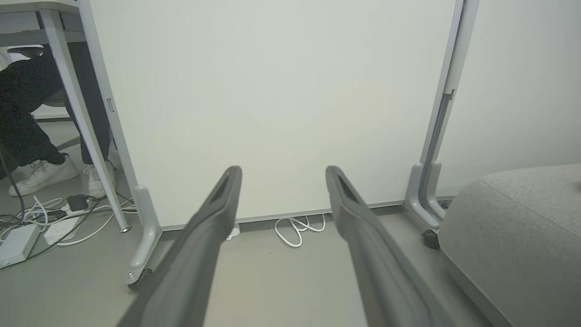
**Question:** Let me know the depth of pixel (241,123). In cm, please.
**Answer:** 65.7 centimeters

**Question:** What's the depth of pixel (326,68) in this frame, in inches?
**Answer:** 25.0 inches

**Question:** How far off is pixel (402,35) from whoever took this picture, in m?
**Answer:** 0.631 meters

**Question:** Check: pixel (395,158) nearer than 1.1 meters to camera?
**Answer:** yes

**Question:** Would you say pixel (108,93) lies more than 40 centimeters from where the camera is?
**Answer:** yes

